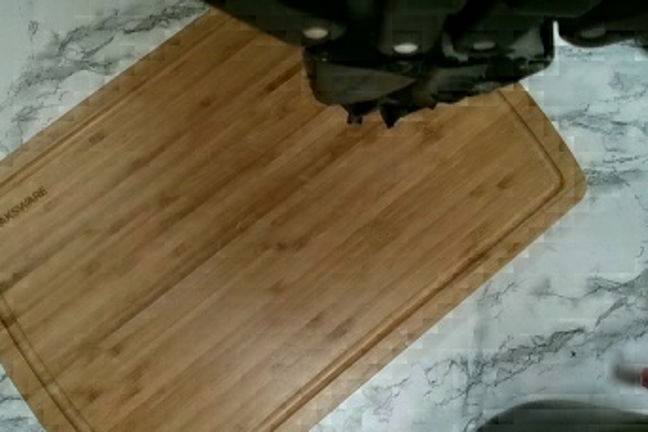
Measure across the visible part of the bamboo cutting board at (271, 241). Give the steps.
Real span: about 29.2 cm
Opposite edges: (139, 63), (370, 373)
Apparent span = sqrt((370 - 139)^2 + (373 - 63)^2) = 387 px
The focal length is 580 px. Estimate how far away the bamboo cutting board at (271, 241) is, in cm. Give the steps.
Distance from the camera = focal length * real span / apparent span = 580 * 29.2 / 387 = 43.8 cm
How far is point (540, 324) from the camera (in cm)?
41.9
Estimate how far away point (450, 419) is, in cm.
40.8
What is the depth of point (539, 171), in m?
0.431
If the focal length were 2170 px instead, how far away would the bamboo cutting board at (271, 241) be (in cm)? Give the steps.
Distance from the camera = focal length * real span / apparent span = 2170 * 29.2 / 387 = 163.7 cm
